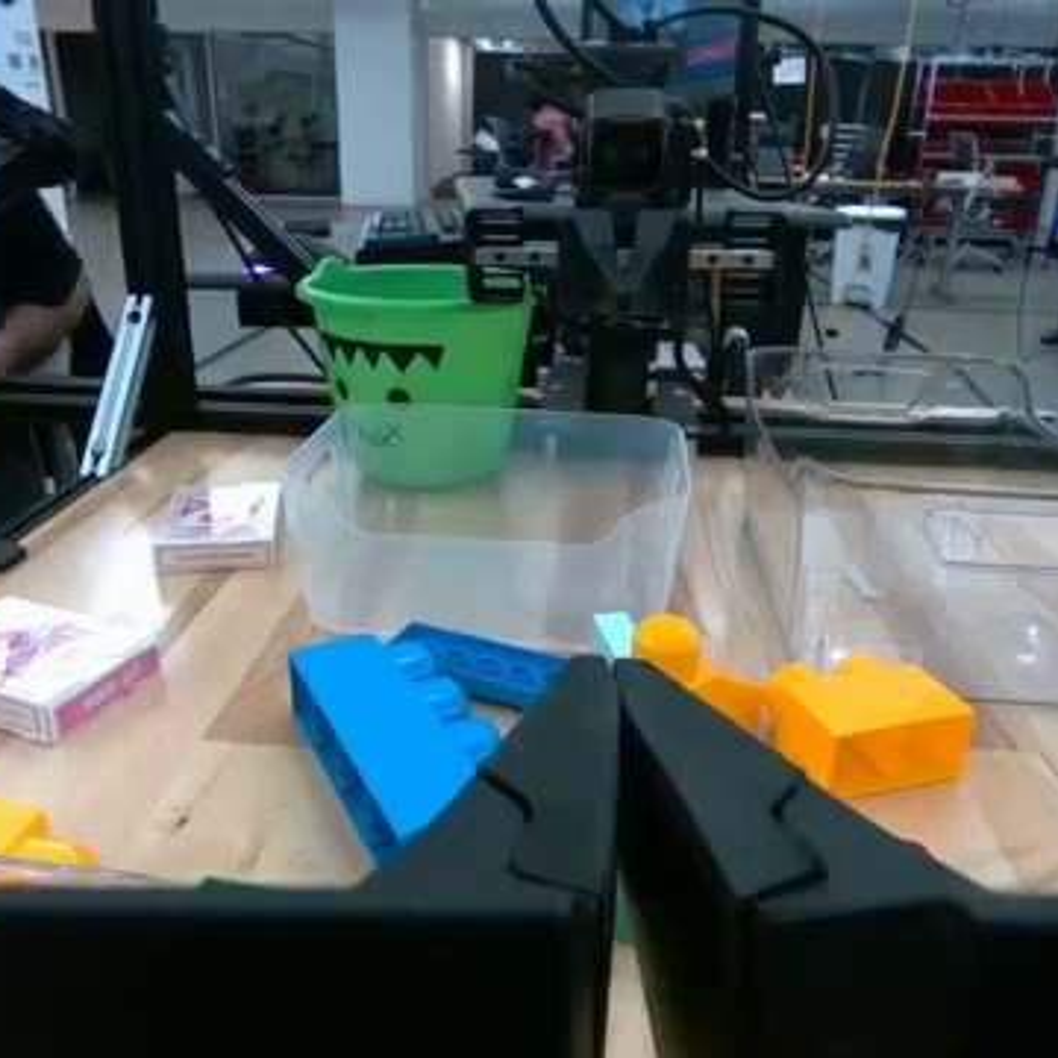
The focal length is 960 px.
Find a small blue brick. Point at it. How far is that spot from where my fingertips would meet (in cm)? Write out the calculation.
Where the fingertips would meet: pixel (614, 696), depth ≈ 10.9 cm
Small blue brick: pixel (395, 733), depth ≈ 35.0 cm
Forward = object depth - fingertip depth = 35.0 - 10.9 = 24.1 cm
Right of the fingertips ≈ -5.7 cm
Down from the fingertips ≈ 5.4 cm
Distance = sqrt(forward^2 + right^2 + down^2) = sqrt(24.1^2 + (-5.7)^2 + 5.4^2) = 25.3 cm
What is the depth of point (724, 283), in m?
0.57
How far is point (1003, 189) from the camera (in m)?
4.86
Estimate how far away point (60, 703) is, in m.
0.39
